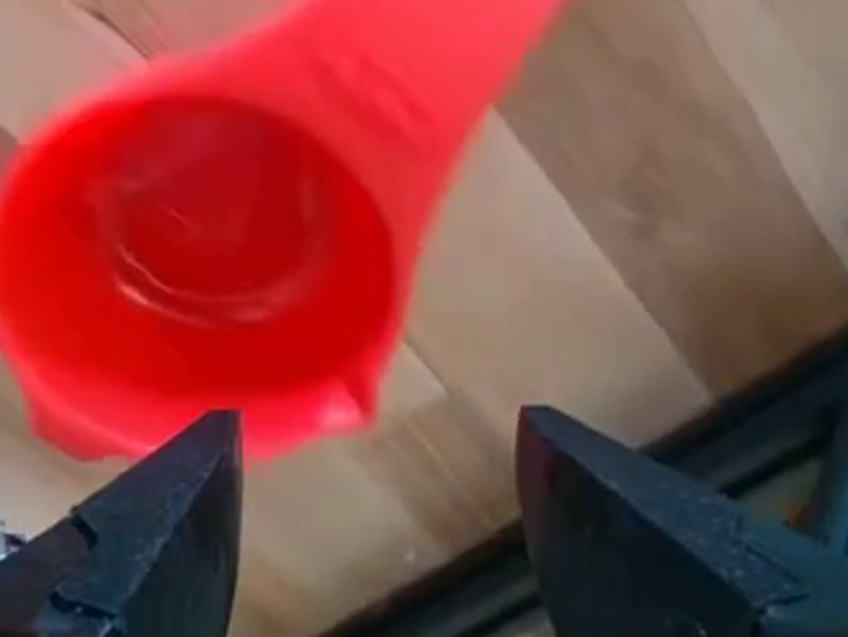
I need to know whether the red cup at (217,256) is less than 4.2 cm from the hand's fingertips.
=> No
